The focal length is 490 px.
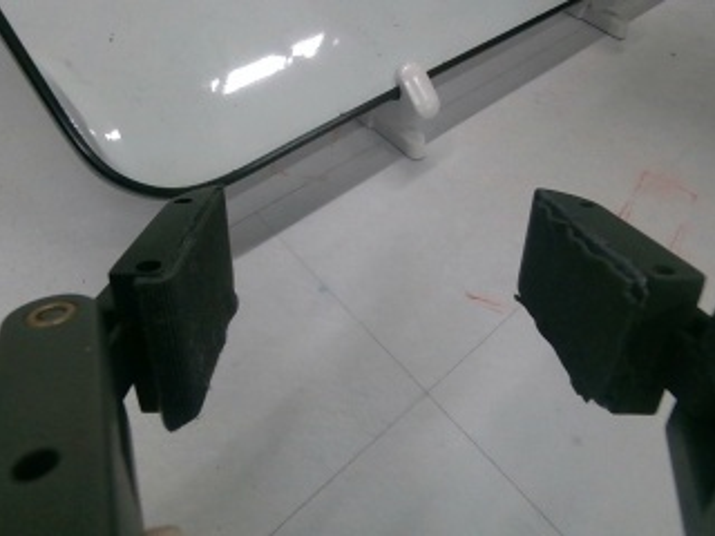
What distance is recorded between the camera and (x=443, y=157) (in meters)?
0.215

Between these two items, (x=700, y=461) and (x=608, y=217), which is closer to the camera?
(x=700, y=461)

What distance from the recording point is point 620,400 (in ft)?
0.277

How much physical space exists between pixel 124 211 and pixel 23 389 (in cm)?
13.6

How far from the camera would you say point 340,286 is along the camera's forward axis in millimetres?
172

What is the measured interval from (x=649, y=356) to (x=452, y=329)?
0.088m

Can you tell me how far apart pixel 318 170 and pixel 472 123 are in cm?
8.0

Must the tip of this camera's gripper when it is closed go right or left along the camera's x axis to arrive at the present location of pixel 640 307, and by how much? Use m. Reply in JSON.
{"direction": "right", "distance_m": 0.042}

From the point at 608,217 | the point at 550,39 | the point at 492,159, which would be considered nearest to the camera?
the point at 608,217

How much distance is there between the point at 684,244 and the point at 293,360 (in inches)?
6.54

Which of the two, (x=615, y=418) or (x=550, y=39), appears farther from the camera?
(x=550, y=39)

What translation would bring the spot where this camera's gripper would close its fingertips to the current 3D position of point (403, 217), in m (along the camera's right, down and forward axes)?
(0.015, -0.015, 0.085)

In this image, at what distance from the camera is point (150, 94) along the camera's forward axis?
143 millimetres

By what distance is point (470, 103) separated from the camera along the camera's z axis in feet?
0.781

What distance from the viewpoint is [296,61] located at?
0.547 ft

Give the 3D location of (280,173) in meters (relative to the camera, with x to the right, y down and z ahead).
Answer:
(-0.032, -0.039, 0.201)

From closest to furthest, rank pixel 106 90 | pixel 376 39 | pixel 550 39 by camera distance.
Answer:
1. pixel 106 90
2. pixel 376 39
3. pixel 550 39

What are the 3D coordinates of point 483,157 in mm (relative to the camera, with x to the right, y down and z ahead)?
(56, -49, 217)

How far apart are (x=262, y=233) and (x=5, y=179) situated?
10.4 cm

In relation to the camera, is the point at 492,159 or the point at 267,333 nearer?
the point at 267,333

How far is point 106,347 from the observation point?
0.227ft

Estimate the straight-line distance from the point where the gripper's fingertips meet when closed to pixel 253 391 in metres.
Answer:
0.068

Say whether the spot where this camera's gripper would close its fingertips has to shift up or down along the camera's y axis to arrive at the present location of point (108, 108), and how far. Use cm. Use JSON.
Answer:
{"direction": "up", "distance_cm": 4.2}

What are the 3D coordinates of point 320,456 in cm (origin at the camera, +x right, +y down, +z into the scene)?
(-1.1, 5.4, 13.9)

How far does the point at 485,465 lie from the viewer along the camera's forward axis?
0.467 ft

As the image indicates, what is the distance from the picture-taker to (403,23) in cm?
18.9

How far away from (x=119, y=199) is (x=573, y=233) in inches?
6.42
